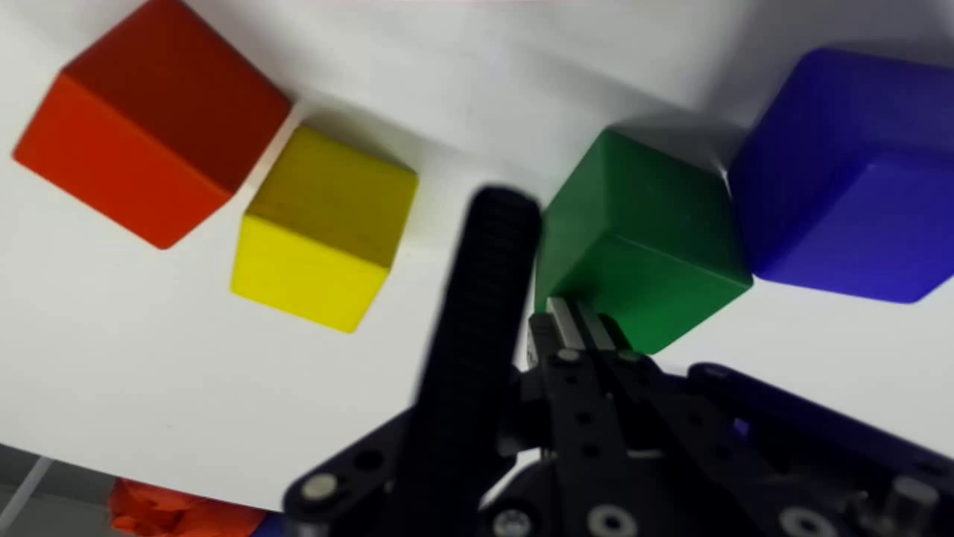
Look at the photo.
[request] To crop the bright yellow cube at column 320, row 230 out of the photo while keeping the orange-red cube at column 149, row 127, which edge should you trim from: bottom or top?
[reply] bottom
[request] On a mirror-reversed display of this view, which side of the orange-red cube at column 149, row 127 would the bright yellow cube at column 320, row 230 show up on, left or right?
[reply] left
[request] Would nudging the orange-red cube at column 149, row 127 leftward in the camera's view give it more room from the plain green cube at column 648, row 223?
[reply] yes
[request] Suppose the solid blue cube at column 856, row 180 is rotated so it points at the bright yellow cube at column 320, row 230. Does it then point left or right in the camera's view?
[reply] left
[request] If the plain green cube at column 648, row 223 and the solid blue cube at column 856, row 180 swapped places, on which side of the solid blue cube at column 856, row 180 would the plain green cube at column 648, row 223 then be in the image, left or right?
[reply] right
